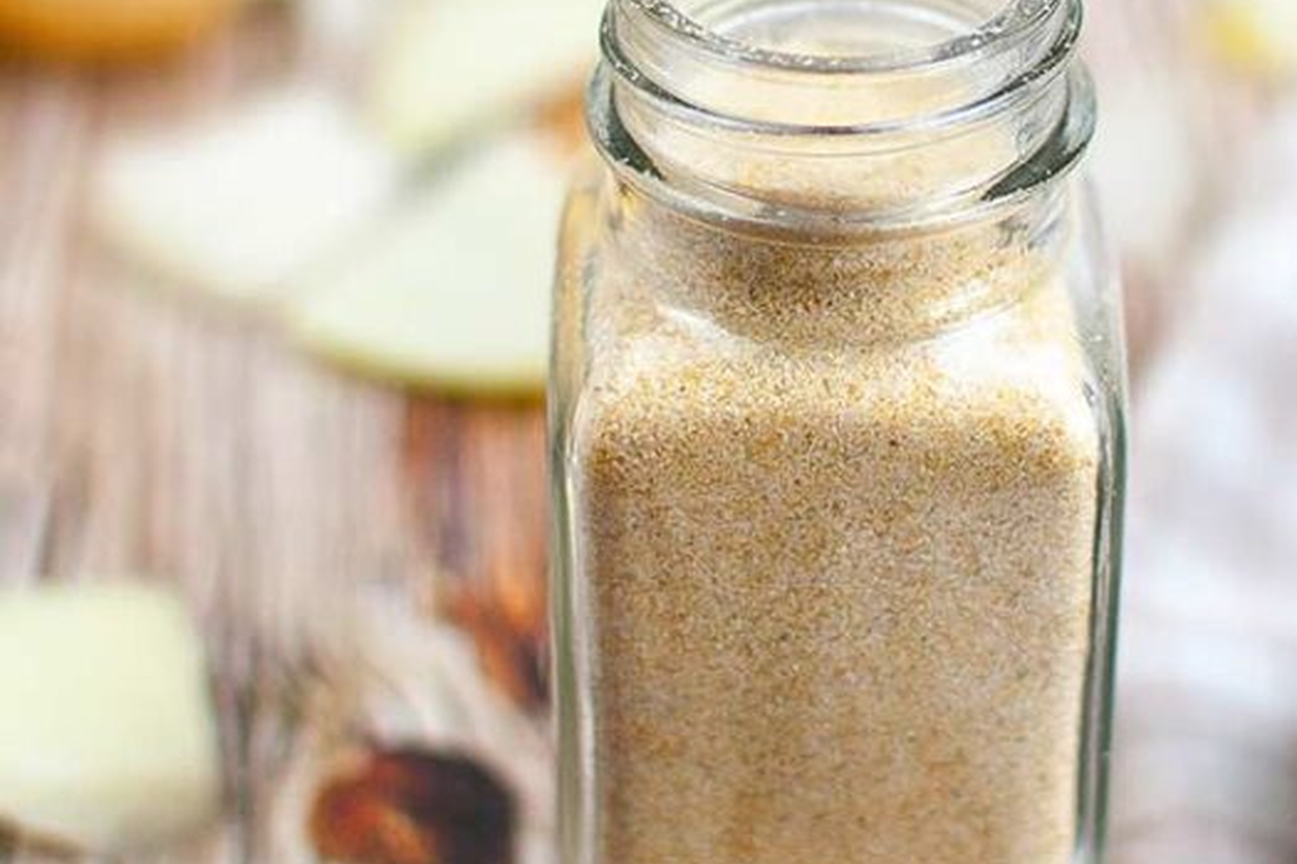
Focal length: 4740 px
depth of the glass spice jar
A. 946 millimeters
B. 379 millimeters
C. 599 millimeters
B
